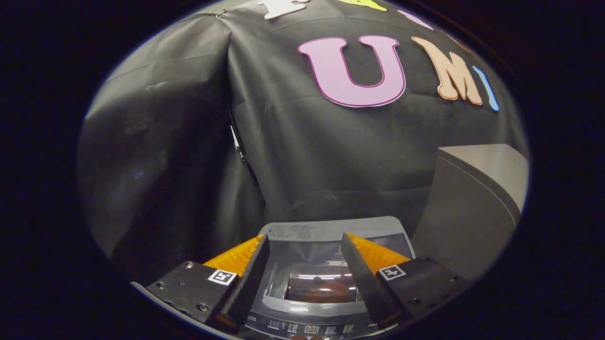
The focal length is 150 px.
- Where along the depth axis is the surface at <391, 203>, counting from the camera? [cm] Digits only.
= 32.2
- For this image, determine the depth of the surface at <357, 74>. [cm] Digits only.
= 20.3
- What distance separates the surface at <202, 105> from the camera? [cm] Digits only.
= 22.2
